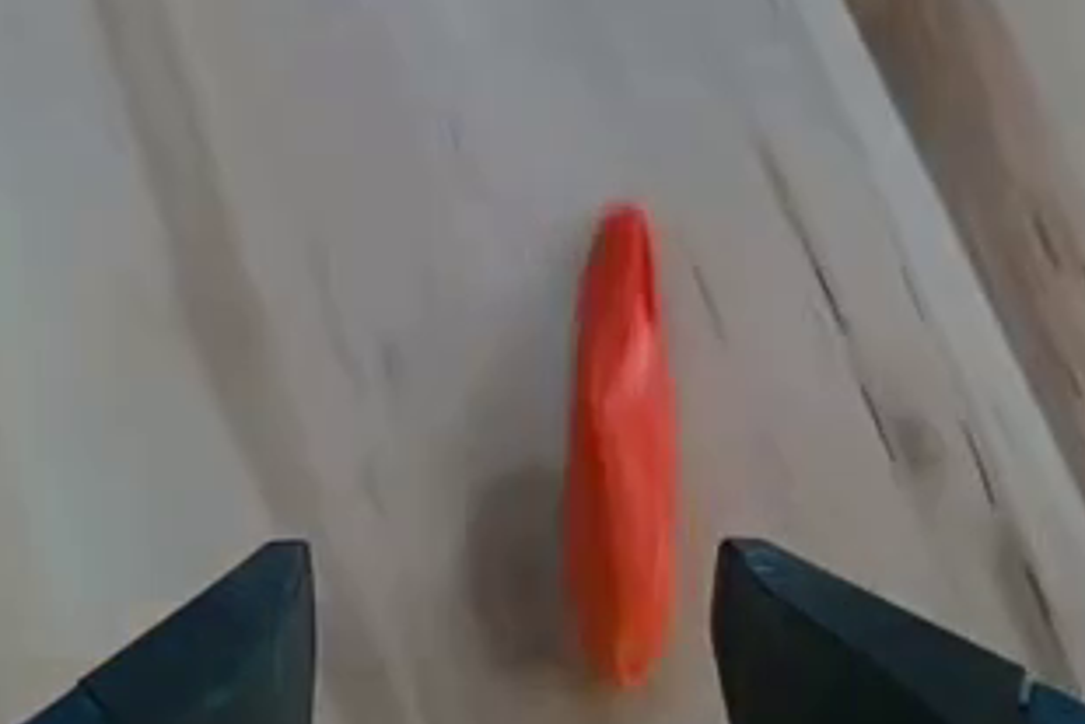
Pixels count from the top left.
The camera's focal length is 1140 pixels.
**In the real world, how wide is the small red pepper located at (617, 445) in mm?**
13

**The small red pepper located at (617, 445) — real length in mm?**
61

